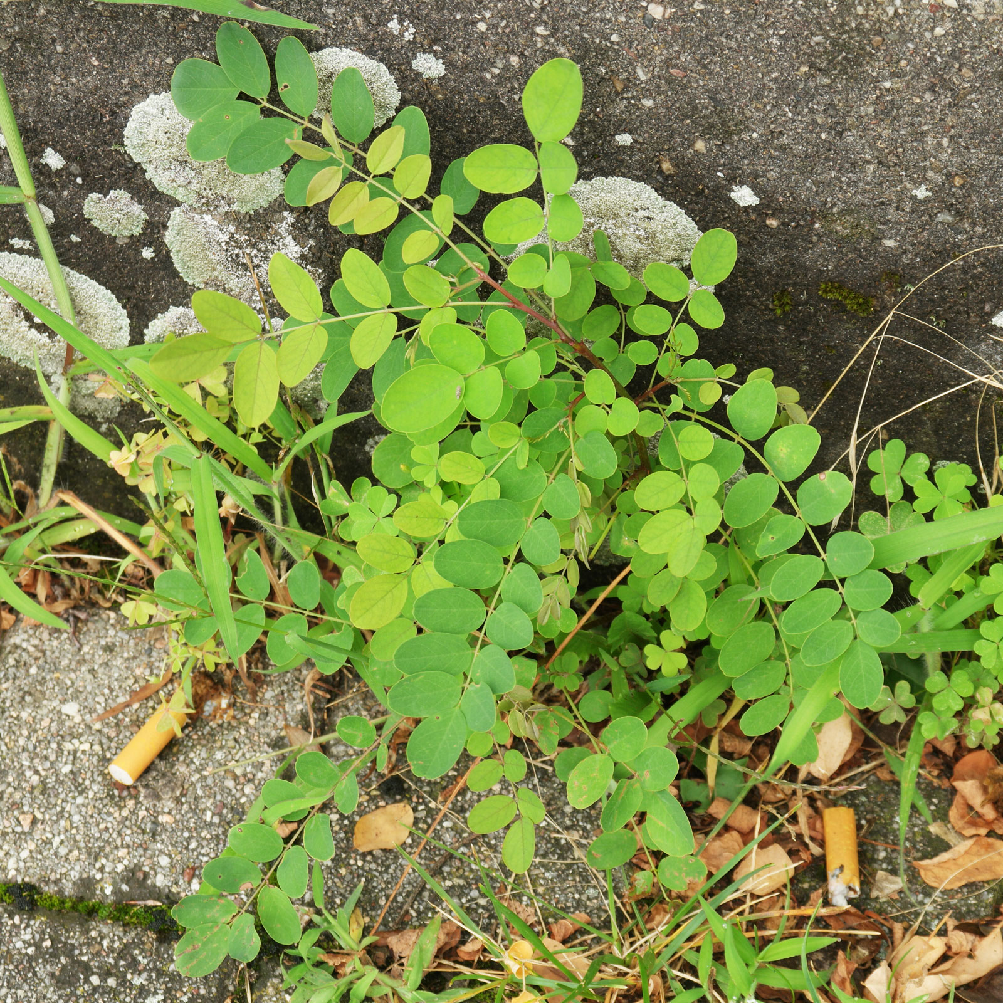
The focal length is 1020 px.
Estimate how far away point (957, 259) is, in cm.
27.6
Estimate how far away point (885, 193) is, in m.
0.27
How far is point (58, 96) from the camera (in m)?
0.29
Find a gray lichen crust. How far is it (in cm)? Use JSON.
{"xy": [631, 224], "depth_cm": 28.6}
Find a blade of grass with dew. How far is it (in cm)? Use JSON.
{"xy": [212, 551], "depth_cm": 27.7}
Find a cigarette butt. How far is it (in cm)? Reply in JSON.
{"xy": [842, 855], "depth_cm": 30.4}
